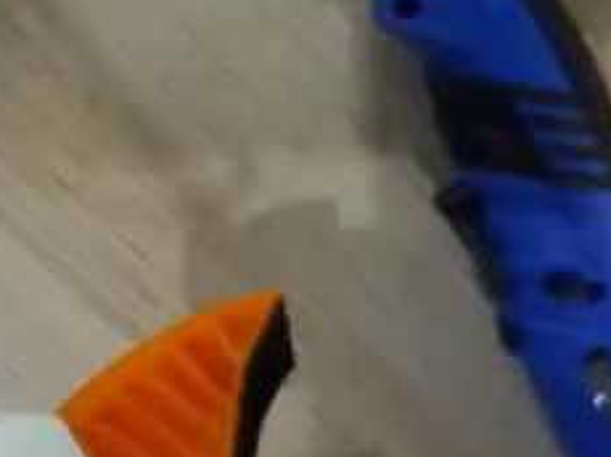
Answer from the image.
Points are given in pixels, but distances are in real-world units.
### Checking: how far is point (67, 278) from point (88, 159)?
It's about 4 centimeters.

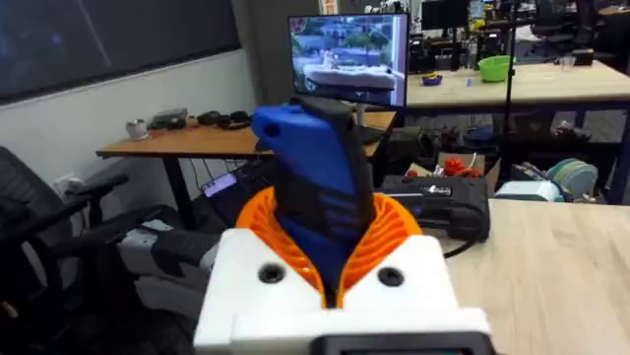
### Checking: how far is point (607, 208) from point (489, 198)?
It's about 23 centimeters.

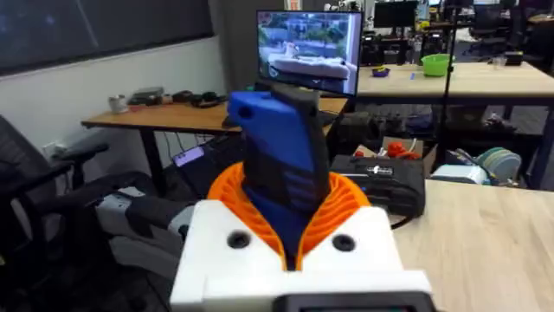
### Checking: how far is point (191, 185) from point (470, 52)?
It's about 668 centimeters.

